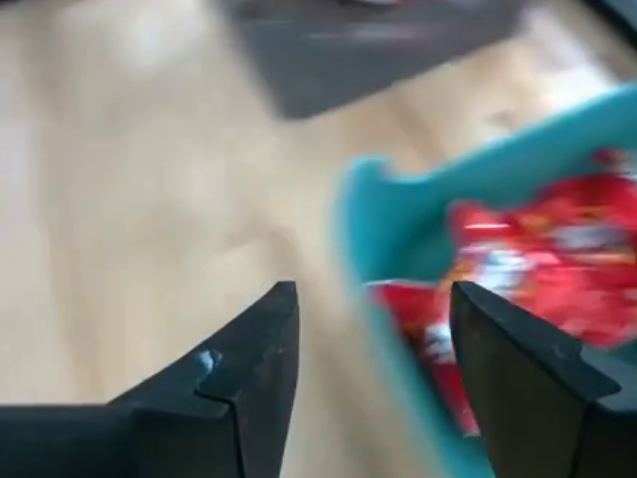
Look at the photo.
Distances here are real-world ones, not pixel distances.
Based on this photo, what's the distance between the spot at pixel [478, 163] and the spot at pixel [2, 298]? around 258 millimeters
If you measured from the camera, would the spot at pixel [545, 212] or the spot at pixel [602, 459] be closer? the spot at pixel [602, 459]
Tell me the distance from the camera to the spot at pixel [466, 82]. around 281 millimeters
